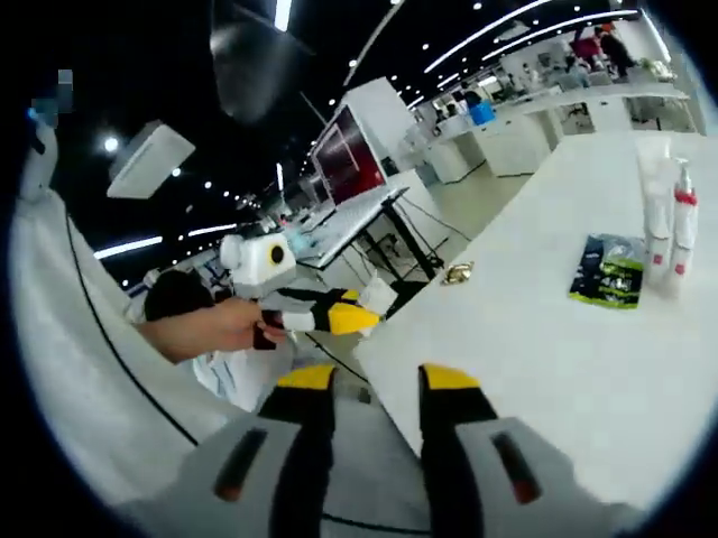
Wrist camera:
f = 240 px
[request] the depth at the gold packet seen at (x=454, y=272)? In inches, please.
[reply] 18 inches
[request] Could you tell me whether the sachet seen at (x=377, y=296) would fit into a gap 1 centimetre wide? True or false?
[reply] False
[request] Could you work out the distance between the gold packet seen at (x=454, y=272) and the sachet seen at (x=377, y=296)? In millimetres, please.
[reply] 292 millimetres
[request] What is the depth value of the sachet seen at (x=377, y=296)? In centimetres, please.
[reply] 22 centimetres
